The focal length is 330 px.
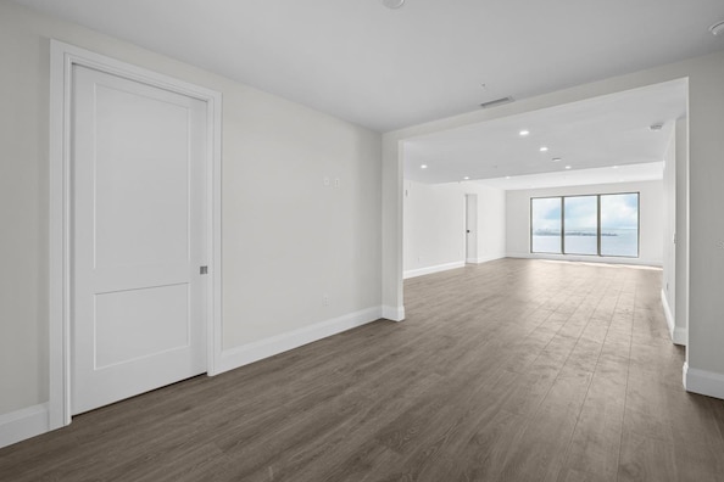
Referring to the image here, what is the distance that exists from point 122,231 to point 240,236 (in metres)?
0.90

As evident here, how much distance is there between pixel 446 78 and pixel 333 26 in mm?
1193

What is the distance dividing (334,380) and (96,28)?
3.09 meters

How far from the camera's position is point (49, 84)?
2.16 m

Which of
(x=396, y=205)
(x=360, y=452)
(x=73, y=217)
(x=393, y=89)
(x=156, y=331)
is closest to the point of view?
(x=360, y=452)

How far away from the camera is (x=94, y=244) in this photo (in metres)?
2.36

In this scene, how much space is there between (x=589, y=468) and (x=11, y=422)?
3282mm

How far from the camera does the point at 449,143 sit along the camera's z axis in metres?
4.91

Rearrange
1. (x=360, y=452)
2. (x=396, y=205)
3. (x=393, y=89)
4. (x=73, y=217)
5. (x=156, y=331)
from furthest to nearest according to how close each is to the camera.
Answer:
(x=396, y=205) → (x=393, y=89) → (x=156, y=331) → (x=73, y=217) → (x=360, y=452)

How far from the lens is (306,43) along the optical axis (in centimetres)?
244

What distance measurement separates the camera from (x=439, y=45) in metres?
2.43

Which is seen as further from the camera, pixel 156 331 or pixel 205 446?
pixel 156 331

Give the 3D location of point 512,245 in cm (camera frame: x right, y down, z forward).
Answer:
(609, 18, 1319)

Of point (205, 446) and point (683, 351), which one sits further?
point (683, 351)

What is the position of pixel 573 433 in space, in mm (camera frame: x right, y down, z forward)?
(1303, 1188, 1990)

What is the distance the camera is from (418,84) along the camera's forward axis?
309 cm

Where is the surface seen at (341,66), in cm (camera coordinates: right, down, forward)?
(-16, -145, 278)

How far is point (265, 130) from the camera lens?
3.30 meters

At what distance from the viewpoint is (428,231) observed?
30.6 ft

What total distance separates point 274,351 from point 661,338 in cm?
428

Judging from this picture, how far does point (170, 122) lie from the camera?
2729mm

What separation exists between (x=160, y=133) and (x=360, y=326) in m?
3.01
